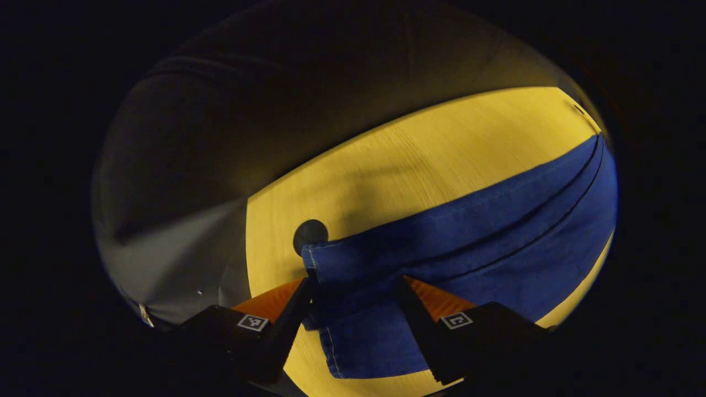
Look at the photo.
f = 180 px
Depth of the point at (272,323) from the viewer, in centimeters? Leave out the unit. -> 7.0
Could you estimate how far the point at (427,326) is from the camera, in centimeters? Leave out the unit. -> 6.7
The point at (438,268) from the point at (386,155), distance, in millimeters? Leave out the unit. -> 150
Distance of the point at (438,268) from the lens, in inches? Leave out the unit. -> 5.3
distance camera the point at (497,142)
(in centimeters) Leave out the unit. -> 14.3
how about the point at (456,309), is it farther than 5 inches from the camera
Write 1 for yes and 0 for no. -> 0
